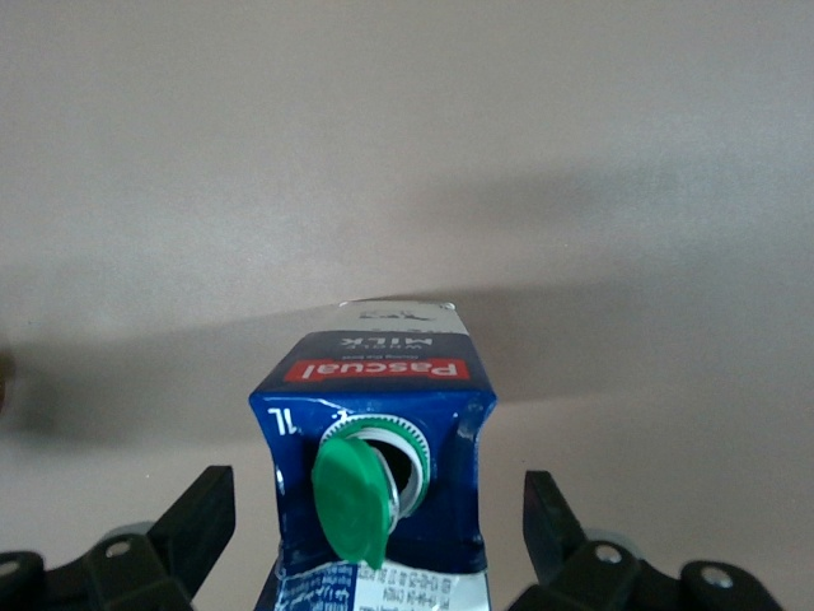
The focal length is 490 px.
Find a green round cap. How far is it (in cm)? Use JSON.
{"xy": [351, 484], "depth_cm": 12.3}
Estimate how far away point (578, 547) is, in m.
0.113
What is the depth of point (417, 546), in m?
0.137
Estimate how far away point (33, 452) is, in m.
0.341
